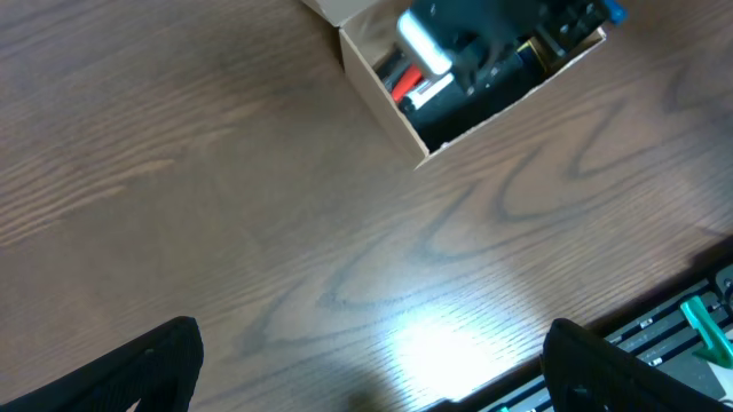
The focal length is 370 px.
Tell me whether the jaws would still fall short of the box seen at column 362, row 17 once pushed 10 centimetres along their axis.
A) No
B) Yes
B
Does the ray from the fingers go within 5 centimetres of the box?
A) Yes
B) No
B
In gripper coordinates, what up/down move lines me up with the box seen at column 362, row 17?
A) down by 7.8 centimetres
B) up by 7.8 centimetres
B
